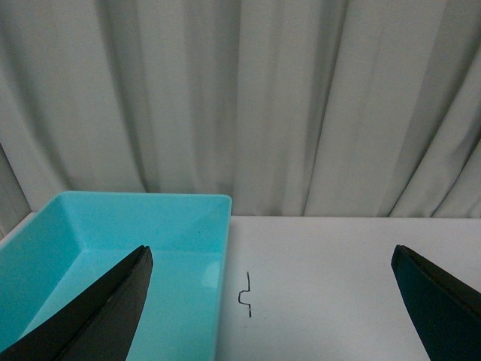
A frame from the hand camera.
is the turquoise plastic bin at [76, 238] more right than the gripper fingers
No
What's the forward offset of the turquoise plastic bin from the fingertips along the tool axis? Report lengths in centimetres.
About 26.7 cm
